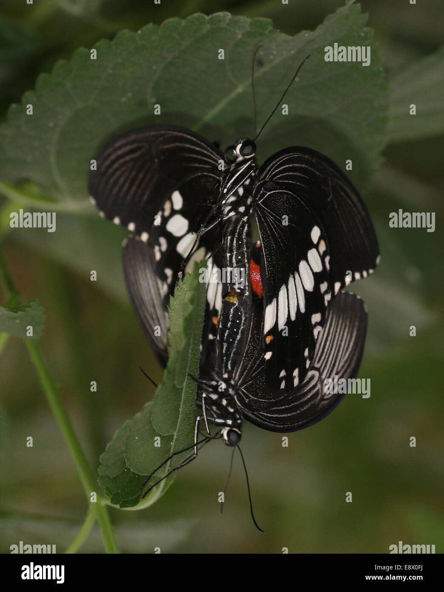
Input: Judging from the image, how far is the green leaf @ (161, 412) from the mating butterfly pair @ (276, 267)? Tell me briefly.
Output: Straight line: 48mm.
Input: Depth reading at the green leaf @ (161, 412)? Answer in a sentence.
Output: The depth is 220mm.
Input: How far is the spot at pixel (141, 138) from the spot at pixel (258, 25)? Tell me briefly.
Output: Just about 47mm.
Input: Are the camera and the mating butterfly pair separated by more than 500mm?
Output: no
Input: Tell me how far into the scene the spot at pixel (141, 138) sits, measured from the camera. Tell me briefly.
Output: 250mm, roughly.
